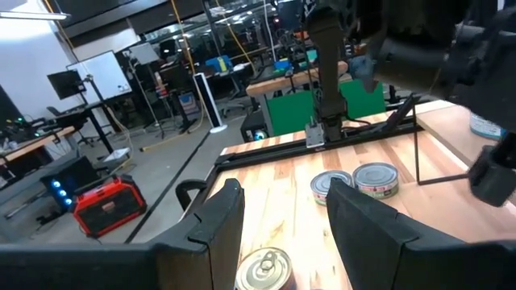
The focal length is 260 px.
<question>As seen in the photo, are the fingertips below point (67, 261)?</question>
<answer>no</answer>
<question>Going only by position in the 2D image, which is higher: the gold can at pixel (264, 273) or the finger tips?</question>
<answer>the finger tips</answer>
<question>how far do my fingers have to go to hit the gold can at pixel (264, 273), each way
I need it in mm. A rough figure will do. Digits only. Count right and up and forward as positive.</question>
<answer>-6, -247, 197</answer>
